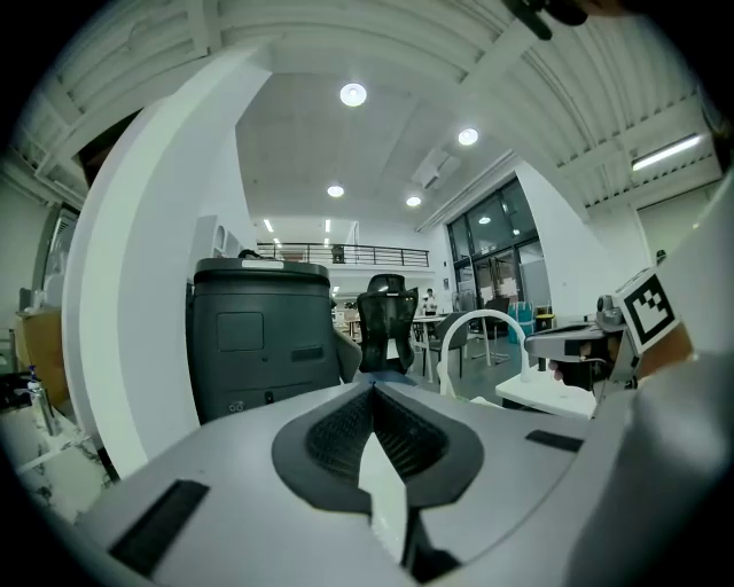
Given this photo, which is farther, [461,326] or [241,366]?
[461,326]

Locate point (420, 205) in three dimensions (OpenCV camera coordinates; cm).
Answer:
(198.1, -347.2, 609.2)

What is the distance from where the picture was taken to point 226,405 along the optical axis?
1.361 feet

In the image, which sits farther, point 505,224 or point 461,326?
point 505,224

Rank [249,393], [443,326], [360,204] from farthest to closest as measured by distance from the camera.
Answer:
[360,204], [443,326], [249,393]

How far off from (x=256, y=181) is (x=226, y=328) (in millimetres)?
6202

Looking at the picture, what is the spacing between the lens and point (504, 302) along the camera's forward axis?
96.12 inches

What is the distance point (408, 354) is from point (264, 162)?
6030 mm

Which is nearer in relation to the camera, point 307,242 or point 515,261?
point 515,261

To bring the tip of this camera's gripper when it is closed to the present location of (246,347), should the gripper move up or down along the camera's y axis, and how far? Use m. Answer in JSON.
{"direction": "down", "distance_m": 0.117}

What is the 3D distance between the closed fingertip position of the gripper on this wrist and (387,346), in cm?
128.4

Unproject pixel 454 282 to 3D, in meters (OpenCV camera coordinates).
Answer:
(3.149, -0.481, 5.966)

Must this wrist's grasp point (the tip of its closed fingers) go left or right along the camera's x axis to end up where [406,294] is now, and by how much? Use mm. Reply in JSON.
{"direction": "right", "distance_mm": 300}

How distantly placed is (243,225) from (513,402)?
142.93 inches

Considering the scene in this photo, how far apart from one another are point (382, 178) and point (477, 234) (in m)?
3.662

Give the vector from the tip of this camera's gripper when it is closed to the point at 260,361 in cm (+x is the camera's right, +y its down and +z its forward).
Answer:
(-36.3, 16.4, 38.7)

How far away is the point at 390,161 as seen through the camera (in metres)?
4.357

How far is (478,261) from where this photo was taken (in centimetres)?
512.9

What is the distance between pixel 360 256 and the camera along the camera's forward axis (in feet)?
20.707

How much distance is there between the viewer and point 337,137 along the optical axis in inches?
138.94

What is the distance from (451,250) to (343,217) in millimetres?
4248

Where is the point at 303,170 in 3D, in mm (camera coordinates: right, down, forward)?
(-1976, -3799, 4380)

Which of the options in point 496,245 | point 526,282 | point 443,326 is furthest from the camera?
point 496,245

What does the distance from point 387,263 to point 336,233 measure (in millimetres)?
2231

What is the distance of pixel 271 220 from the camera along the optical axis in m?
5.461

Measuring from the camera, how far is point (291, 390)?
0.529 meters

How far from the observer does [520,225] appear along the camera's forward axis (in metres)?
3.723
